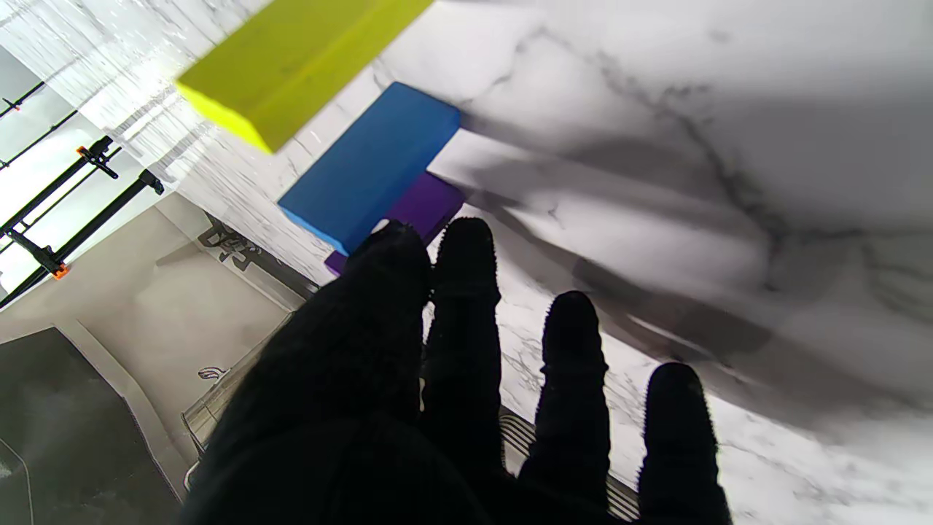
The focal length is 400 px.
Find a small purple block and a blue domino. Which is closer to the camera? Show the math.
Small purple block: pixel (428, 205), depth: about 12.7 cm
Blue domino: pixel (341, 197), depth: about 9.2 cm
Depths: 9.2 < 12.7
Answer: blue domino
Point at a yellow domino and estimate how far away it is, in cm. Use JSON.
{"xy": [270, 75], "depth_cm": 6.2}
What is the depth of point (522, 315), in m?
0.19
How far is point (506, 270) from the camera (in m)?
0.16
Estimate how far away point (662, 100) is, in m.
0.06
